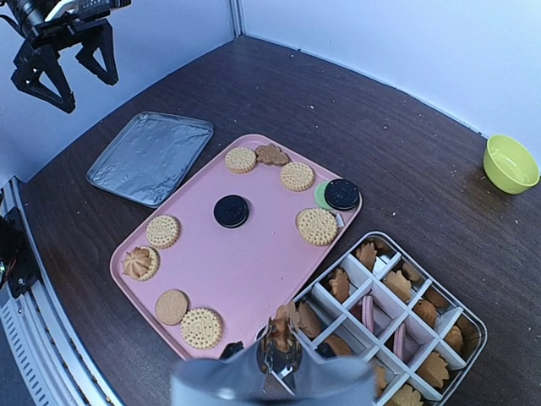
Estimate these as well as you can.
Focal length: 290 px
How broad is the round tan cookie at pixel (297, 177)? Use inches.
1.8 in wide.
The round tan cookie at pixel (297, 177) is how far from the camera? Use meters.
Somewhere near 0.397 m.
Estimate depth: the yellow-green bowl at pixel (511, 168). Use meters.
It's roughly 0.389 m from the lens.
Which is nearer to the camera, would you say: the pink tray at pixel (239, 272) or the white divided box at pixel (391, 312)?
Closer: the white divided box
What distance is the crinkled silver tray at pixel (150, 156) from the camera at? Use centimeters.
Maybe 45.7 cm.
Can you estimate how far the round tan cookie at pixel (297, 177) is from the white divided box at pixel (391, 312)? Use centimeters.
roughly 21.7 cm
